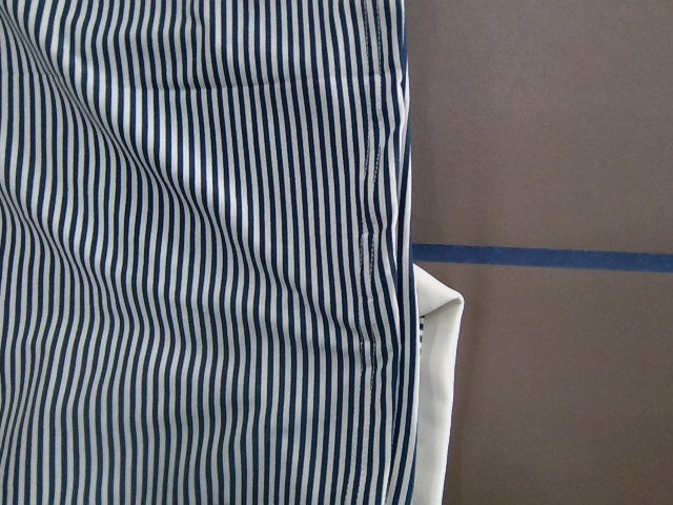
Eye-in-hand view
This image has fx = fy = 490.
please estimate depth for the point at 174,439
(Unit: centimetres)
26.5

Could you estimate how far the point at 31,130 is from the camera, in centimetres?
28.1

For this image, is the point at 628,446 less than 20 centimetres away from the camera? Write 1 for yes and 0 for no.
0

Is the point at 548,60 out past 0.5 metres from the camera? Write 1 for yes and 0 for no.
0

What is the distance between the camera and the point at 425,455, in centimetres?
25.1

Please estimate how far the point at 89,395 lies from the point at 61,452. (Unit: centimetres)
3.5

